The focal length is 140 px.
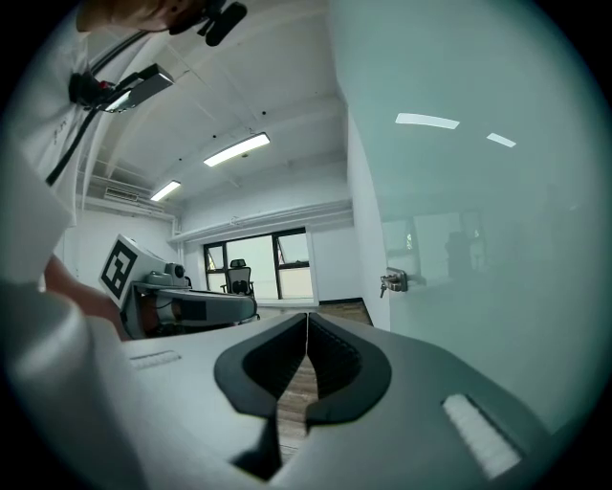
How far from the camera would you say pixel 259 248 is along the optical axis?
2.833m

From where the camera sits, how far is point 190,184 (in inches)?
108.30

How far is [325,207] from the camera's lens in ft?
7.537

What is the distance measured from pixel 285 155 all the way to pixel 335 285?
2.485 metres

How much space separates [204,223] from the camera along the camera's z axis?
284.7 cm

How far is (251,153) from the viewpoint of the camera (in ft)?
7.763

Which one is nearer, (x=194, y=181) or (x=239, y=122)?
(x=239, y=122)

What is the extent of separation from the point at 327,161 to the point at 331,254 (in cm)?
162.5

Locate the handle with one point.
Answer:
(394, 282)

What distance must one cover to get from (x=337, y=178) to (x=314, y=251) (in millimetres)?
1297

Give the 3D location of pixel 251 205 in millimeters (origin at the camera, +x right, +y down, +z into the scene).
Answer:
(-1063, -727, 2598)

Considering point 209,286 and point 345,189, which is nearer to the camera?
point 345,189

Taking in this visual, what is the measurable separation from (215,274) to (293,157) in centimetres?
304.3

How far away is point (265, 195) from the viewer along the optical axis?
2.541 m

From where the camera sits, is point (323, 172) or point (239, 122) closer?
point (239, 122)

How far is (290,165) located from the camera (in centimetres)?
247.1

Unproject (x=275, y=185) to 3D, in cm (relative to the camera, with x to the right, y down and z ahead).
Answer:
(-58.3, -106.6, 250.0)

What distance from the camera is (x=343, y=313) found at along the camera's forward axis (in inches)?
74.68
